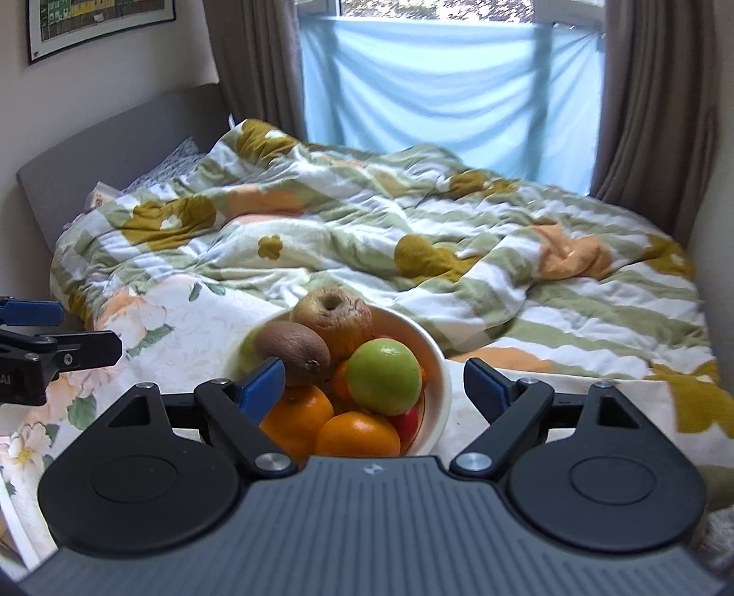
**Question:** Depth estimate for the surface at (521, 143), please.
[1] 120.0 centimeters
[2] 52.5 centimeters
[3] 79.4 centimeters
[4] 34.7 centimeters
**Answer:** 1

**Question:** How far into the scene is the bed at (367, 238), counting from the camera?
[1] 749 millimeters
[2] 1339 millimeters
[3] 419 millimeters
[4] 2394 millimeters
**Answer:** 1

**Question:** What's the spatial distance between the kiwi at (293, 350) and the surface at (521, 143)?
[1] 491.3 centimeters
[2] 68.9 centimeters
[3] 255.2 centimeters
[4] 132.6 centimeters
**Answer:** 4

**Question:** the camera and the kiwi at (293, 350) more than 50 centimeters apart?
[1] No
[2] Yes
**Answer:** 1

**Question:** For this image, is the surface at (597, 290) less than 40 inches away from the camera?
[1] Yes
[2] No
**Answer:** 1

